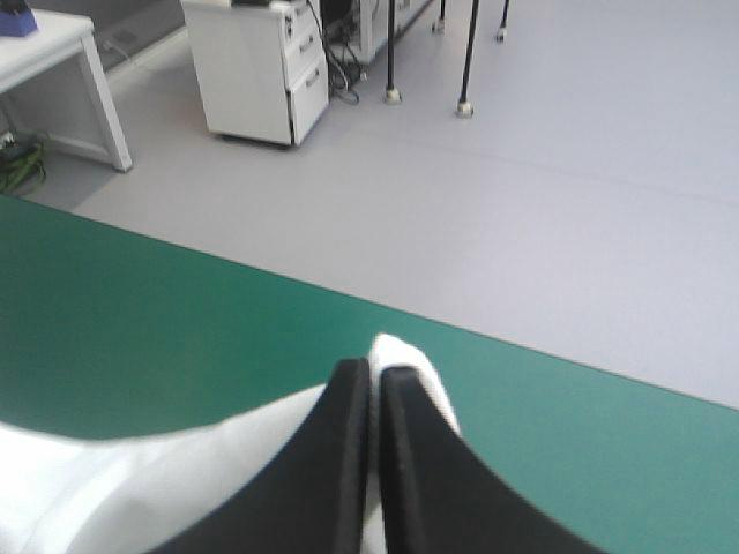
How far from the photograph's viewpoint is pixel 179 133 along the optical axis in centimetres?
256.1

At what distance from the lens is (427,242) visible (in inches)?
78.50

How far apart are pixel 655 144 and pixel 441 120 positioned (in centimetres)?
92.0

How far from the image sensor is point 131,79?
9.607 feet

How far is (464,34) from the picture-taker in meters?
3.387

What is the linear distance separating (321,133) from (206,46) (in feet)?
1.959

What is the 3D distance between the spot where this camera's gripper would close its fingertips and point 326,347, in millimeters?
524

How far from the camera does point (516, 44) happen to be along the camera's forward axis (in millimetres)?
3241

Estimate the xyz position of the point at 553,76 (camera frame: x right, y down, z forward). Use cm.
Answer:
(94.8, -88.9, 293.7)

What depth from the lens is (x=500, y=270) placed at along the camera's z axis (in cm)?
188.5

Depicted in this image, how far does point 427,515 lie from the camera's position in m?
0.066

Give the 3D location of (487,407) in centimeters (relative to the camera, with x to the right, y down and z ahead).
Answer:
(12.2, 16.1, 58.5)

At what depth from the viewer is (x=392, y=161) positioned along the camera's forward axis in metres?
2.397

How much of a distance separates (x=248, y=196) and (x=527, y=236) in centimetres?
105.5

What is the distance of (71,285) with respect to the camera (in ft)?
2.309

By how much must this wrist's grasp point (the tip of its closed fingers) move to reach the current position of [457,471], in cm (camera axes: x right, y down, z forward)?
(1.1, -0.2, -4.5)

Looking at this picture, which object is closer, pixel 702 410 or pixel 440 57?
pixel 702 410

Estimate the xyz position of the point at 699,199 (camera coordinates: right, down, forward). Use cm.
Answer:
(124.8, -19.4, 217.2)

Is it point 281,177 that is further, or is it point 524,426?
point 281,177

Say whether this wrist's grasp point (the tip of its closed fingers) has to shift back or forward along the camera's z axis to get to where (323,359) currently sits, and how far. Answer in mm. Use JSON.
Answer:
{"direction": "forward", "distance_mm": 504}

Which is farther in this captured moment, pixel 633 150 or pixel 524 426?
pixel 633 150

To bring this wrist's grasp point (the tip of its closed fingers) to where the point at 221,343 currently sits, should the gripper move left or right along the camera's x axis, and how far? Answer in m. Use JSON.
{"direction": "left", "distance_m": 0.166}

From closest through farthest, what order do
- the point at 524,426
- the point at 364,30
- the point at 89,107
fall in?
the point at 524,426 → the point at 89,107 → the point at 364,30

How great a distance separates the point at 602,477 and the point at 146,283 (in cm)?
54.8

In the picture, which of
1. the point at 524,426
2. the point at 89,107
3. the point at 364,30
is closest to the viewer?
the point at 524,426

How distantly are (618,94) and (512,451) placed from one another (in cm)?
267.4

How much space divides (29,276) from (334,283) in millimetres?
1180
